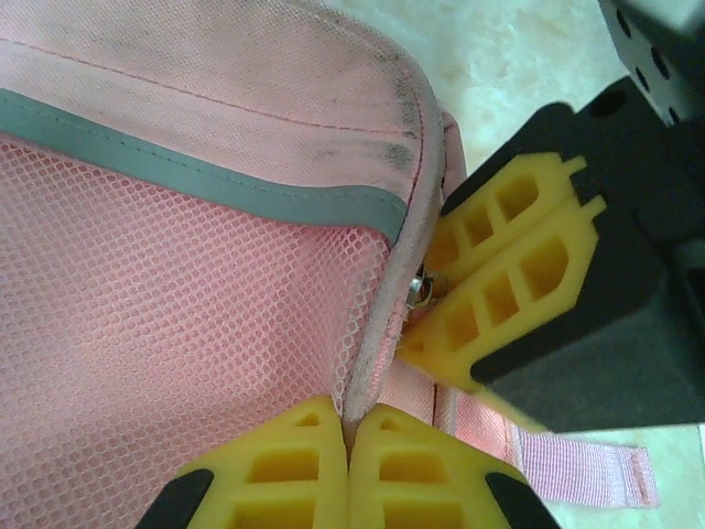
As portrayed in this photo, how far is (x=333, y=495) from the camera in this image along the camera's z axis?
0.059m

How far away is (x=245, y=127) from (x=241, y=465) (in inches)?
3.37

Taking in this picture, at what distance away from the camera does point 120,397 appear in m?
0.097

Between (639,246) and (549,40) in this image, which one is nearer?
(639,246)

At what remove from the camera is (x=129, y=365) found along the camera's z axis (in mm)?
99

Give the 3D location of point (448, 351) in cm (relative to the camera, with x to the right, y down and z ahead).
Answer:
(2.2, 1.8, 9.3)

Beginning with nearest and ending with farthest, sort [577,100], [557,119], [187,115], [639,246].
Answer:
[639,246], [557,119], [187,115], [577,100]

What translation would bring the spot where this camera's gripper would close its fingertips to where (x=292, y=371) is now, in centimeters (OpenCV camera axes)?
(-1.3, -1.0, 0.7)

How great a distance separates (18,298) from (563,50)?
389 millimetres

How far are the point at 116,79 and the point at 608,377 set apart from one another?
0.133m

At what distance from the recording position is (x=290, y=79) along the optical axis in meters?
0.119

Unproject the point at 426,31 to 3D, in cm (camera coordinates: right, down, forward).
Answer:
(5.6, -16.3, 29.7)

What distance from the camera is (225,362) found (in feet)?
0.335

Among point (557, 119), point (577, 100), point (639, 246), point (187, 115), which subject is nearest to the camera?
point (639, 246)

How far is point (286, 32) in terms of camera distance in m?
0.119

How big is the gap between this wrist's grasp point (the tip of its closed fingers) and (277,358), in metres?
0.023

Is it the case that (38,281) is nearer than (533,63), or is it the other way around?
(38,281)

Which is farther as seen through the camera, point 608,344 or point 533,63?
point 533,63

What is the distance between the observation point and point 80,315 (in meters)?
0.100

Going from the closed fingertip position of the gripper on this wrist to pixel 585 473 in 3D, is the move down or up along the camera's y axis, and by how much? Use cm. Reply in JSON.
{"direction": "down", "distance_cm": 6.1}

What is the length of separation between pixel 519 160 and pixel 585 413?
54 mm

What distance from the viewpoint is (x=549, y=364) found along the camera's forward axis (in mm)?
72

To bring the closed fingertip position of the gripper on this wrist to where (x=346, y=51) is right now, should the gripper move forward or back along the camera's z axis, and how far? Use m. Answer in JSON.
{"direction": "forward", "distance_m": 0.023}

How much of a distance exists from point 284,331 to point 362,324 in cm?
2.3

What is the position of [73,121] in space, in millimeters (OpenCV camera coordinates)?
(-68, -37, 108)

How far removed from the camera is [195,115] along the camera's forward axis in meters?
0.115

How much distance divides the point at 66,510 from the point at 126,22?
0.398 feet
